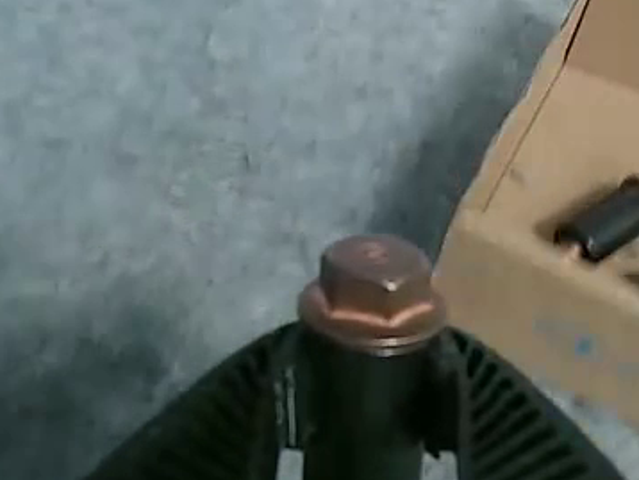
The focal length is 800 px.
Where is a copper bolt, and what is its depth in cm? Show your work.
Location: (372, 298)
Edge pixels: (353, 347), (406, 242)
Size in pixels = sqrt((406 - 353)^2 + (347 - 242)^2) = 118 px
Physical size ≈ 1.7 cm
Depth = focal length * physical size / size in pixels = 800 * 1.7 / 118 = 11.5 cm
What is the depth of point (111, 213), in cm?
25.4
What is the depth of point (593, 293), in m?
0.202
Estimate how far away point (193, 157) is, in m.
0.275
